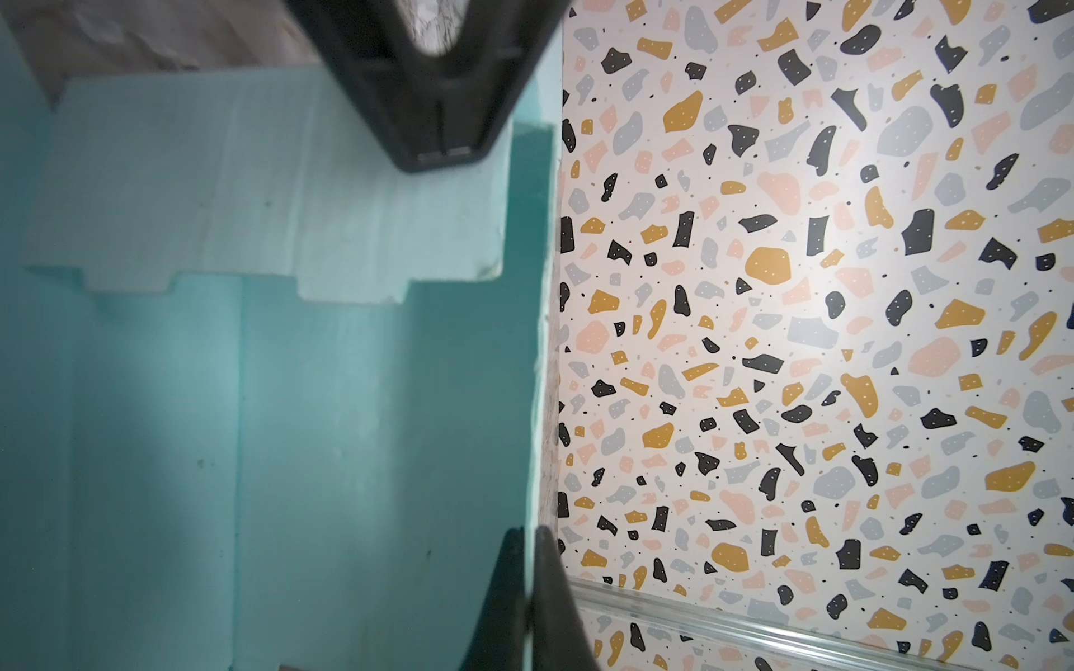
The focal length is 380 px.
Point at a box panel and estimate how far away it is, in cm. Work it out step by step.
Location: (262, 203)
Edge pixels: (264, 274), (273, 69)
Size in the image = sqrt((273 - 264)^2 + (274 - 69)^2) = 205 px
Physical size ≈ 3.9 cm
Depth = focal length * physical size / size in the image = 380 * 3.9 / 205 = 7.2 cm
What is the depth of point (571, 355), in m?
0.692
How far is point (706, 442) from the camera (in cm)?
66.6
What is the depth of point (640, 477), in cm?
71.1
